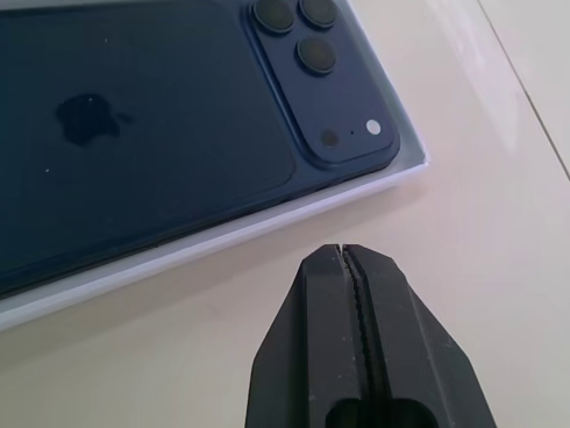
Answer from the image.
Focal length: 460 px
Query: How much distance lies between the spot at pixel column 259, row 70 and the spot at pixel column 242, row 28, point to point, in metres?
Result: approx 0.018 m
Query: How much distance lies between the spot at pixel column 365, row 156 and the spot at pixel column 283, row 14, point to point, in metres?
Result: approx 0.062 m
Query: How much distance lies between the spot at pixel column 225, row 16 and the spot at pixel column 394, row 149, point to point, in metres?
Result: approx 0.081 m
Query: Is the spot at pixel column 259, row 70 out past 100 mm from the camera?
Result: Yes.
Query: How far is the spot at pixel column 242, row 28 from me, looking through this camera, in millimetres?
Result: The depth is 172 mm.
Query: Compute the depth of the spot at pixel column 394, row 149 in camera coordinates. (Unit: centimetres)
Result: Roughly 18.3 cm.
